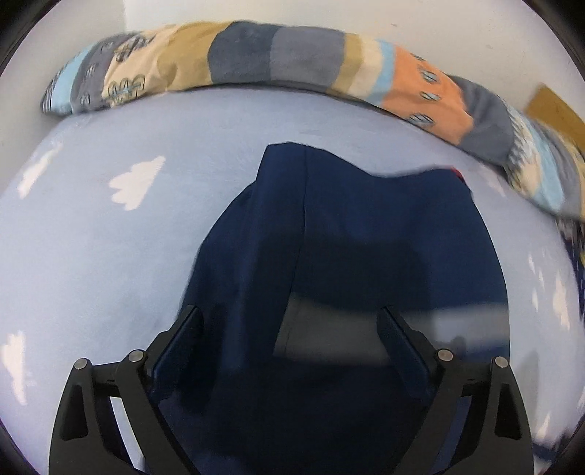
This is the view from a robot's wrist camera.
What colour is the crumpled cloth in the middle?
The crumpled cloth is navy blue with a grey stripe.
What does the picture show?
A piece of dark fabric with a lighter stripe lies crumpled on a pale sheet with white star shapes, with a long padded patchwork roll behind it and black gripper fingers in front.
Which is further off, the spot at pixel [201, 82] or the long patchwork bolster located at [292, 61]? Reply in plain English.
Farther: the spot at pixel [201, 82]
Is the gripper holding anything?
The gripper doesn't appear to be holding anything, though its fingers are in front of the cloth and may be touching it.
